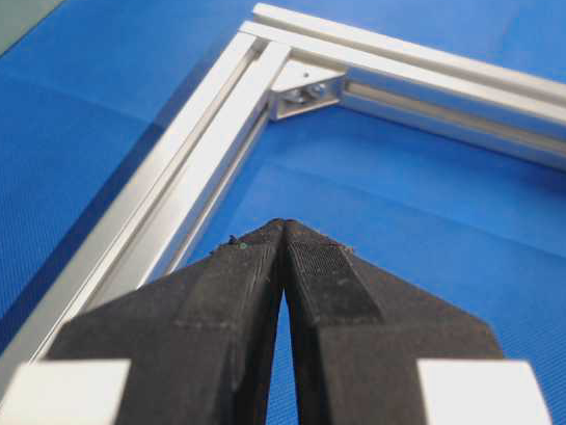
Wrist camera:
Relative to the camera, is the point at (191, 50) nearer than the point at (455, 186)? Reply YES or NO. NO
Give me the depth of the point at (173, 1). Roughly is fine. Reply in plain English. From where the picture was taken, the point at (173, 1) is about 40 centimetres away.
What's the camera depth reading for the corner bracket at (307, 90)? Roughly is fine. Reply in plain English. Looking through the camera, the corner bracket at (307, 90) is about 33 centimetres away.
Given the point at (120, 361) and the point at (434, 291), return the one closer to the camera. Reply in plain English. Comparing the point at (120, 361) with the point at (434, 291), the nearer to the camera is the point at (120, 361).
the depth at the point at (41, 74)? Roughly is fine. Reply in plain English. From where the picture was taken, the point at (41, 74) is about 35 centimetres away.
depth from camera for the point at (5, 41)
Roughly is fine. Reply in plain English. By my estimate, the point at (5, 41) is 36 centimetres from the camera.
how far between the point at (434, 291) and the point at (41, 74)
Roughly is fine. Reply in plain English. The real-world distance between the point at (434, 291) and the point at (41, 74) is approximately 23 centimetres.
